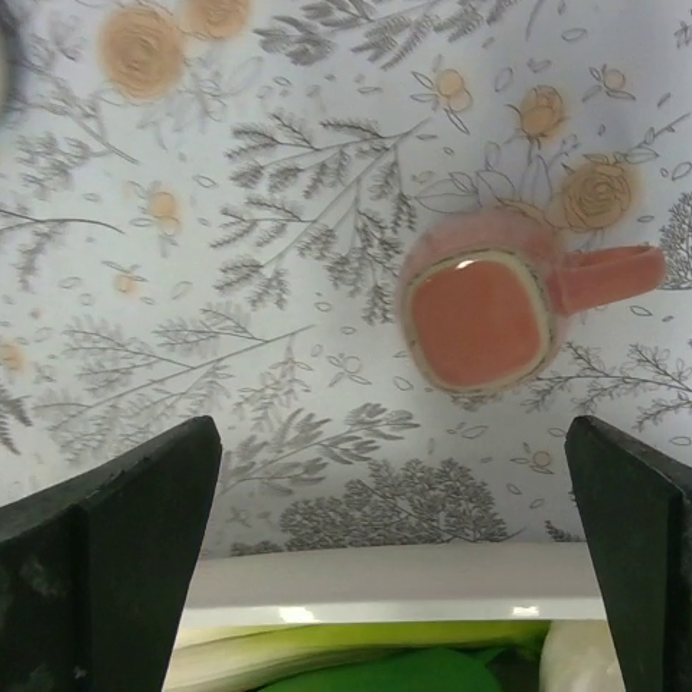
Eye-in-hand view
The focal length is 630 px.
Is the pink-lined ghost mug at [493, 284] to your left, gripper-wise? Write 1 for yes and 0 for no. 0
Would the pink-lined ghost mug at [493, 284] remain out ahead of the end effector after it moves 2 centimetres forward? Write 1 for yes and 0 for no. 1
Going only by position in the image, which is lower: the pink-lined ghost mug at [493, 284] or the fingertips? the fingertips
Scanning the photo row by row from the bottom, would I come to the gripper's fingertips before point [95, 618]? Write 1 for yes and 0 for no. 0
